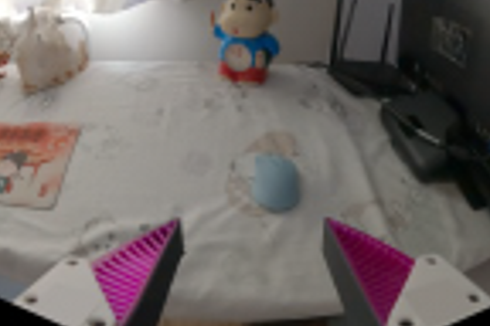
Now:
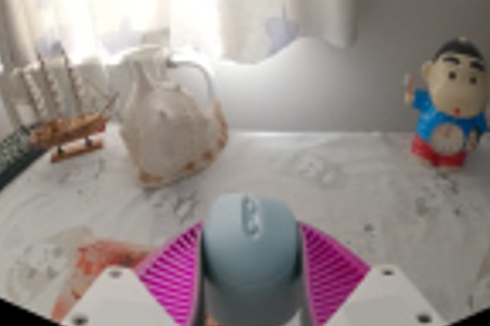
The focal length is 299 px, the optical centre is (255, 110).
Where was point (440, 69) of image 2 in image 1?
[227, 3]
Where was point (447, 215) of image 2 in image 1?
[229, 109]
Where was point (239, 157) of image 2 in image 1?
[90, 75]
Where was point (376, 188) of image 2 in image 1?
[177, 91]
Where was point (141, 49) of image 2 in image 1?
[40, 10]
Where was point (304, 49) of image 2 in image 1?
[157, 7]
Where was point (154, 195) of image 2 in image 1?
[31, 97]
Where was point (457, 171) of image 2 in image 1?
[254, 86]
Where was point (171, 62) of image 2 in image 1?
[60, 19]
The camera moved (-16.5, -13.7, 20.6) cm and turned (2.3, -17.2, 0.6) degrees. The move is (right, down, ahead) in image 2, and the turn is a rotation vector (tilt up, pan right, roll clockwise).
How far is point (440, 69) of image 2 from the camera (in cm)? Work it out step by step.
In image 1: (227, 3)
Lens distortion: too large to triangulate
Estimated depth ≈ 39.3 cm
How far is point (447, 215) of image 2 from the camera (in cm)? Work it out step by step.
In image 1: (229, 109)
Lens distortion: too large to triangulate
Estimated depth ≈ 35.8 cm
